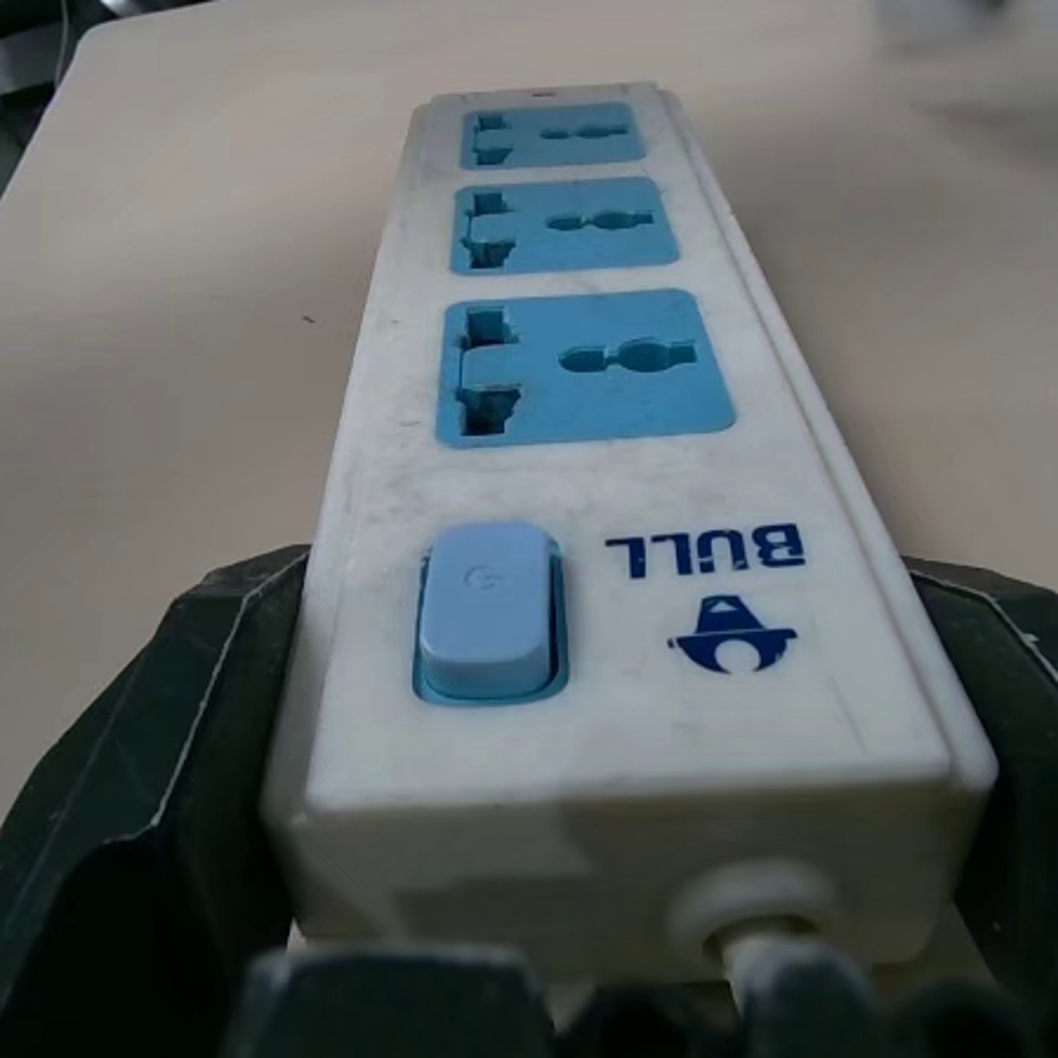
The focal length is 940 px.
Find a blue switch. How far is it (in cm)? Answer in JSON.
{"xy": [488, 620], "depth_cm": 7.1}
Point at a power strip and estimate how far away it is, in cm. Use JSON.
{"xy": [623, 705], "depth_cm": 6.8}
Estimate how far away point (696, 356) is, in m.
0.11
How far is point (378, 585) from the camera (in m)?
0.08
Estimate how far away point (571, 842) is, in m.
0.07
